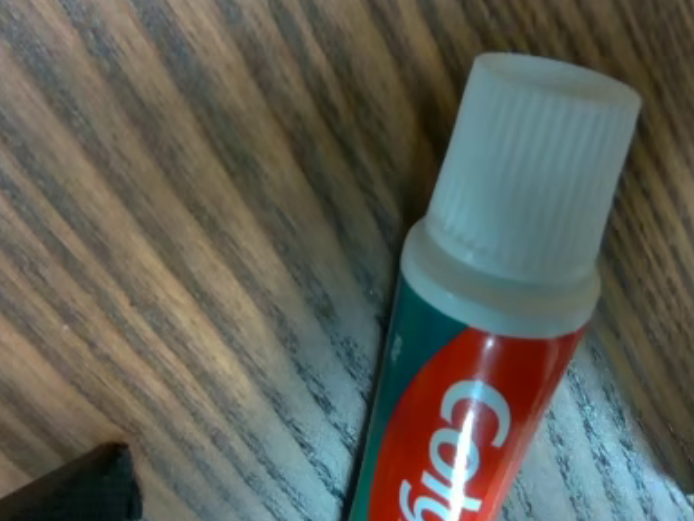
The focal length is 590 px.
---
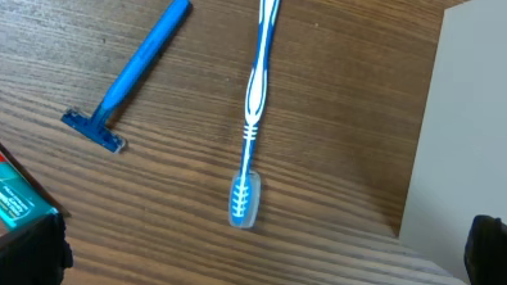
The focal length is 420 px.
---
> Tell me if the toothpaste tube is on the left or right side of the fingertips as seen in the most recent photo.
left
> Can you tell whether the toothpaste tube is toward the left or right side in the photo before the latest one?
right
